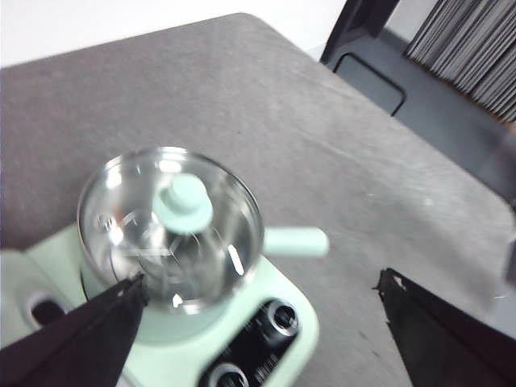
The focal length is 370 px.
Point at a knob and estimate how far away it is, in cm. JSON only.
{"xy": [226, 375], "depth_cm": 32.0}
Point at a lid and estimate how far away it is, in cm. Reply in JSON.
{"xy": [164, 214], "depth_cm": 29.5}
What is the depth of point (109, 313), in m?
0.097
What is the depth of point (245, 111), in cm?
67.8
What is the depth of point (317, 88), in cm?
81.4
